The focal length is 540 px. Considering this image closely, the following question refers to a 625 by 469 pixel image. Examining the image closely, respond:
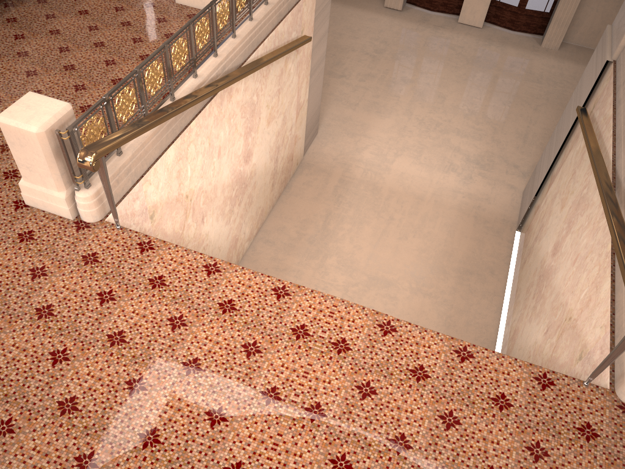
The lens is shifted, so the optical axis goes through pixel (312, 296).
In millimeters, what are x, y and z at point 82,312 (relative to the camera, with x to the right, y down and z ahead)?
(-1610, 113, 3767)

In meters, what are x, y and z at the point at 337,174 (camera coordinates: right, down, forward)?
(0.45, -2.15, 9.52)

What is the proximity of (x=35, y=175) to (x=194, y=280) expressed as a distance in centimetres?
145

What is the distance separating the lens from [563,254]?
5.97 m

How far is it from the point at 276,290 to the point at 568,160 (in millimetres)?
5256

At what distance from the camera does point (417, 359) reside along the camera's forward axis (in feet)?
12.3

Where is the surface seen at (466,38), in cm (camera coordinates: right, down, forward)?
(374, -626, 1305)

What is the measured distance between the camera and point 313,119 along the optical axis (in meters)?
9.57

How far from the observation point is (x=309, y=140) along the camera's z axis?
9754mm

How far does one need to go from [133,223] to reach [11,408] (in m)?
2.00

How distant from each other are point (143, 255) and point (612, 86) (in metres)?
5.69

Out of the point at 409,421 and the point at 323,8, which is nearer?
the point at 409,421

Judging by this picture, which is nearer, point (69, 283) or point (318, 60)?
point (69, 283)

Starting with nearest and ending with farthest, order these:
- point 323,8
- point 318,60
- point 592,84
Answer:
point 592,84
point 323,8
point 318,60

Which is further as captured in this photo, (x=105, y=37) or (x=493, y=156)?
(x=493, y=156)

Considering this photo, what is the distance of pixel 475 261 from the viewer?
8.50 metres

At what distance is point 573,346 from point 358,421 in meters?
2.39

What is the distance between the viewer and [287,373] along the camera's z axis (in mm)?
3598

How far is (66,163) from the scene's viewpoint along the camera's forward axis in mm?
4042

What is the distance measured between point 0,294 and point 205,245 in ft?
9.71

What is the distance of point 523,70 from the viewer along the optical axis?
1230 cm

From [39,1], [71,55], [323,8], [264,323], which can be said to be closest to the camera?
[264,323]

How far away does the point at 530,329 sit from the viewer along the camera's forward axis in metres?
6.32
